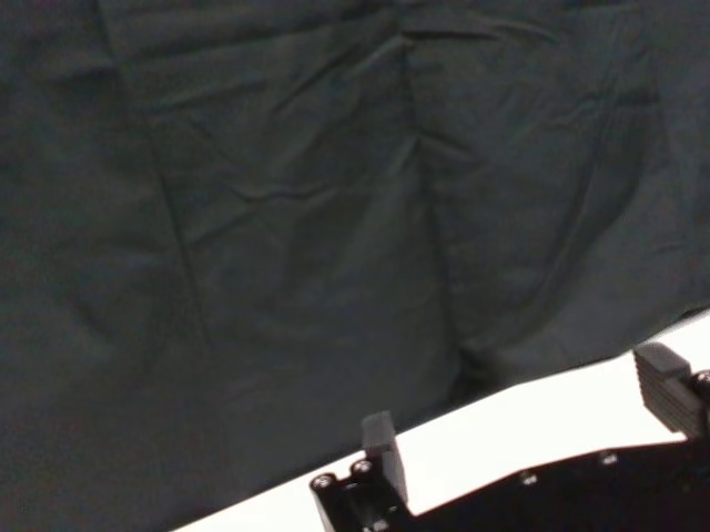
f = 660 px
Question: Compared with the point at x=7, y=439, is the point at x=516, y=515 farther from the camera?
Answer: no

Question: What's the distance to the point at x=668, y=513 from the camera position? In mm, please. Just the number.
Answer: 126

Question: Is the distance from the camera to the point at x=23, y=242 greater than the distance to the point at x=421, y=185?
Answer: no

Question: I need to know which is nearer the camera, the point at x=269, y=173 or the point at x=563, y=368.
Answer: point at x=269, y=173

